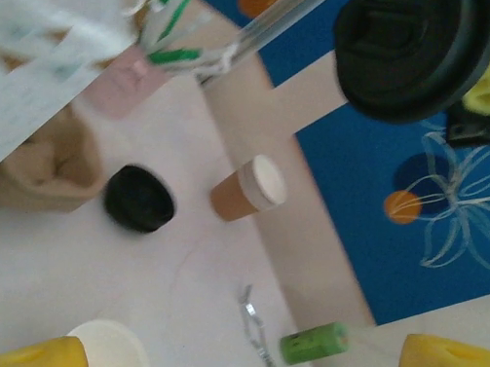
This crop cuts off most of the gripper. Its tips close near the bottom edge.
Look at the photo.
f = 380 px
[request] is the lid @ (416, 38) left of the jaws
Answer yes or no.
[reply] No.
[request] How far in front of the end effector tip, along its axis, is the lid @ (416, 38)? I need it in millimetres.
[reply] 141 millimetres.
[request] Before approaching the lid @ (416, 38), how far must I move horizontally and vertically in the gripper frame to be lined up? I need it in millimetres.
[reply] 88 millimetres to the right and 68 millimetres up.
